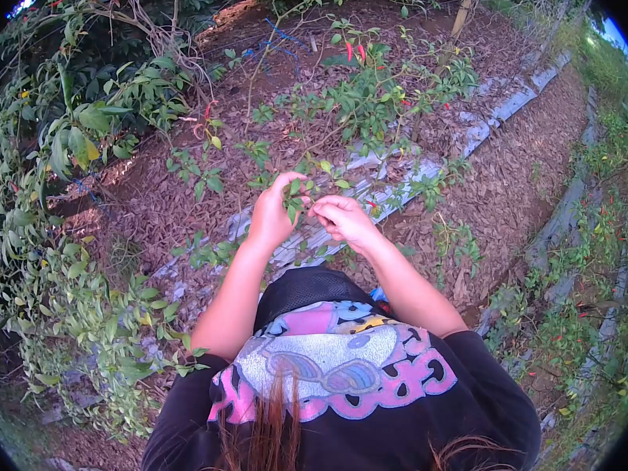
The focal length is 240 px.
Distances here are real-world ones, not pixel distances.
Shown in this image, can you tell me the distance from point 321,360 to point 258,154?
0.39 m

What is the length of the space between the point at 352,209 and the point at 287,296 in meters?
0.19

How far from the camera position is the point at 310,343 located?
0.903 feet

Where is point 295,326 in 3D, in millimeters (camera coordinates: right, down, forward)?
(-28, 140, 352)

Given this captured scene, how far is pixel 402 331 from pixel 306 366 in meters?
0.12

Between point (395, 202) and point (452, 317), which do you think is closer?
point (452, 317)

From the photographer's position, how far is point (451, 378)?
172 millimetres

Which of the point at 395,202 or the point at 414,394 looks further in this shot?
the point at 395,202

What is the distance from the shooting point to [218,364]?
0.27m

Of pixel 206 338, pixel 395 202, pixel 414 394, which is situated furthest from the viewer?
pixel 395 202

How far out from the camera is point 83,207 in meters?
1.70

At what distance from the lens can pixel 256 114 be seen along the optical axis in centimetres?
163.5

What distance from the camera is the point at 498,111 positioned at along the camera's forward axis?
1431 millimetres

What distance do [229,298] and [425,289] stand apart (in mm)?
308

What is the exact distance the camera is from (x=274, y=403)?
17.8 cm

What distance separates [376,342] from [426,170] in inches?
54.80

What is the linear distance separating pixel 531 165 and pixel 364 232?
212.1 cm

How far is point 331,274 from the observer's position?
17.82 inches

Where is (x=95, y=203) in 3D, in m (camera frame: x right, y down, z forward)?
(-2.110, -0.314, 1.608)

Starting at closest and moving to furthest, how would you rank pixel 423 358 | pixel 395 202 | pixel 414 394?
pixel 414 394 → pixel 423 358 → pixel 395 202

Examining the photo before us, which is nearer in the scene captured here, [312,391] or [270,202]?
[312,391]

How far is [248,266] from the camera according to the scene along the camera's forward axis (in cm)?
35.6

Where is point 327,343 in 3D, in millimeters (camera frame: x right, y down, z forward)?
(16, 131, 274)
